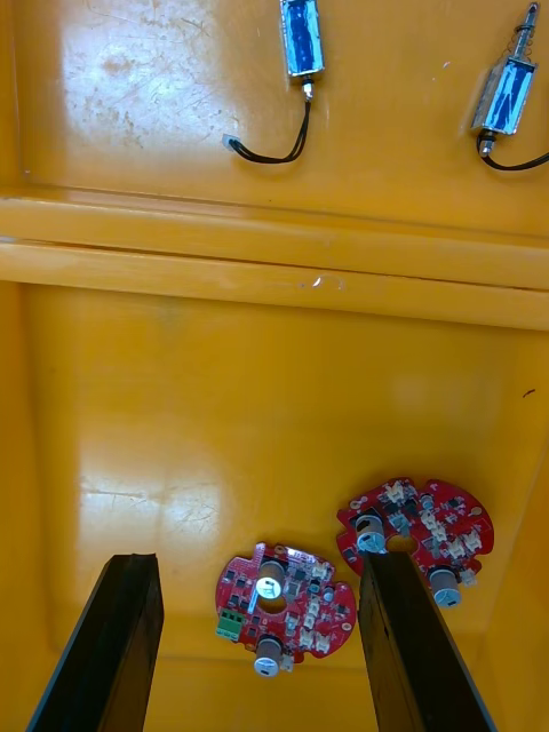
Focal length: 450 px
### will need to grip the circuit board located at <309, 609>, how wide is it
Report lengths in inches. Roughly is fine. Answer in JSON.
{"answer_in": 4}

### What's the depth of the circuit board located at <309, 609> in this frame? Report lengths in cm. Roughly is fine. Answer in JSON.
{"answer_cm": 28}

